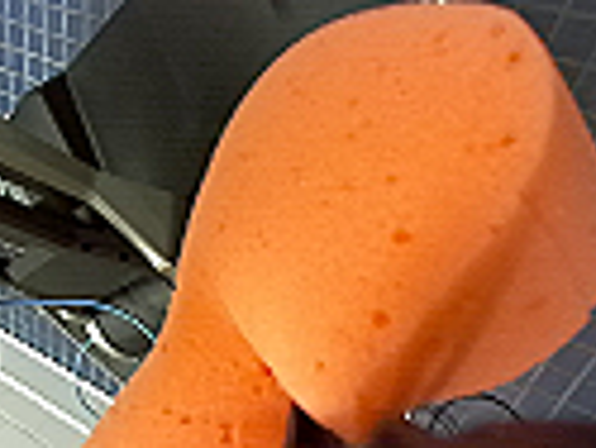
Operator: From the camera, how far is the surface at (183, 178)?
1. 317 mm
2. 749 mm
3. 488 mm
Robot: 3. 488 mm
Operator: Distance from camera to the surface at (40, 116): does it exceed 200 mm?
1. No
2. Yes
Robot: 2. Yes
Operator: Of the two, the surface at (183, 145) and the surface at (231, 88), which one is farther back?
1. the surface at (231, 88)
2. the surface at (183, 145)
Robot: 2. the surface at (183, 145)
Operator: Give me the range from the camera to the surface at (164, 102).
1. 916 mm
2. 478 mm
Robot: 2. 478 mm
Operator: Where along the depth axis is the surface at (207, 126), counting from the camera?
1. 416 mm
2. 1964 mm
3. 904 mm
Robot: 1. 416 mm
